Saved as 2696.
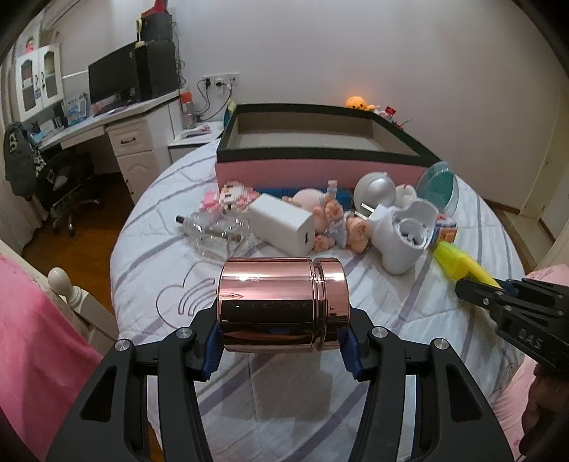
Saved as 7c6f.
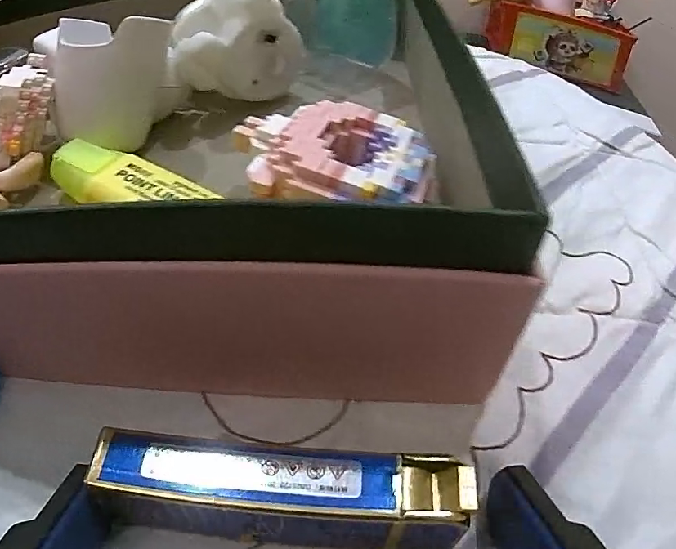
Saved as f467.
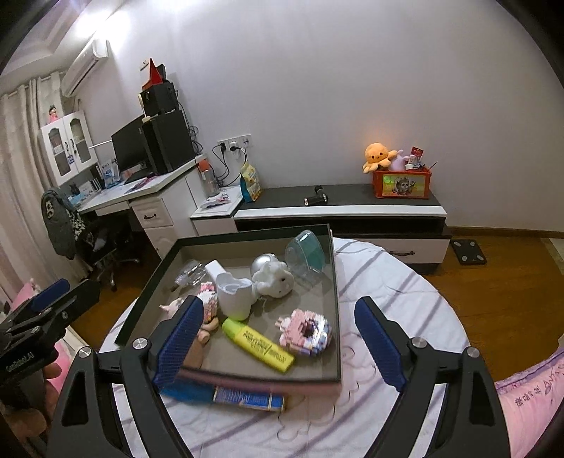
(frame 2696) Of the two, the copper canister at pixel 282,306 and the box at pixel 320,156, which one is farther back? the box
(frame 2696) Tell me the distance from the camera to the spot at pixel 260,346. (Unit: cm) 8.2 cm
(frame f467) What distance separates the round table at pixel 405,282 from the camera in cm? 26.7 cm
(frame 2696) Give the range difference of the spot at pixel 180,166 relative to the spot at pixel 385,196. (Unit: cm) 10.7 cm
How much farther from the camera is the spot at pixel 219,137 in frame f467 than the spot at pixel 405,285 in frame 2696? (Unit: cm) 114.3 cm
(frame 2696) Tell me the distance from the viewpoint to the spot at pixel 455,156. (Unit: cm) 131.7 cm
